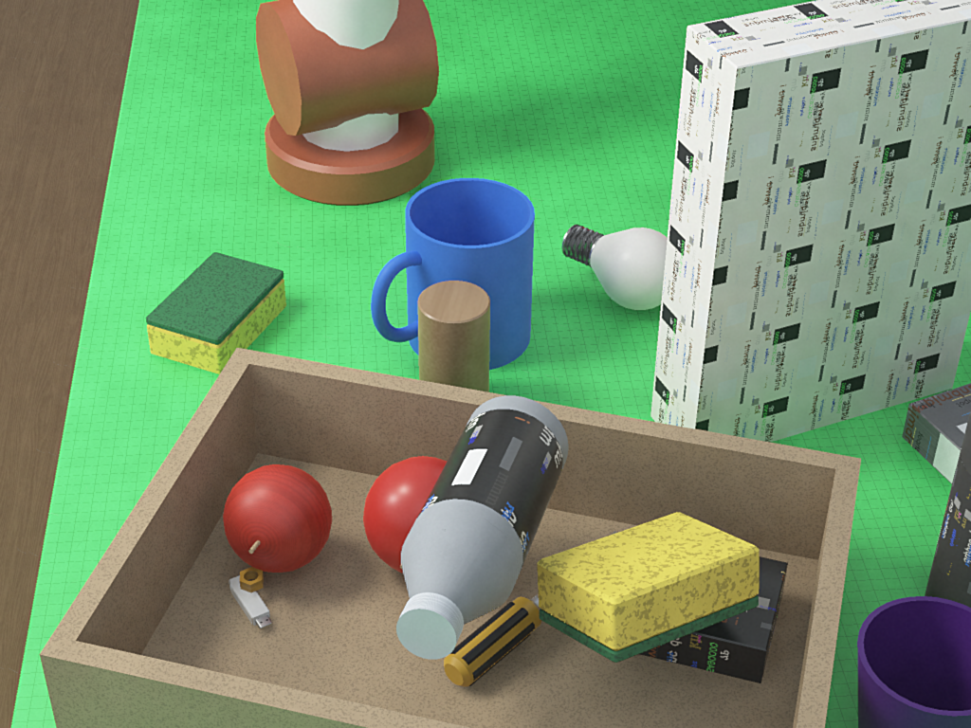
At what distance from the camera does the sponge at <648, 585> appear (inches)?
The distance between the lens and the sponge at <648, 585> is 32.6 inches.

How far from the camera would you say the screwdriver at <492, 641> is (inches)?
The depth of the screwdriver at <492, 641> is 35.1 inches.

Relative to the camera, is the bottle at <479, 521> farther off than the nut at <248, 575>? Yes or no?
no

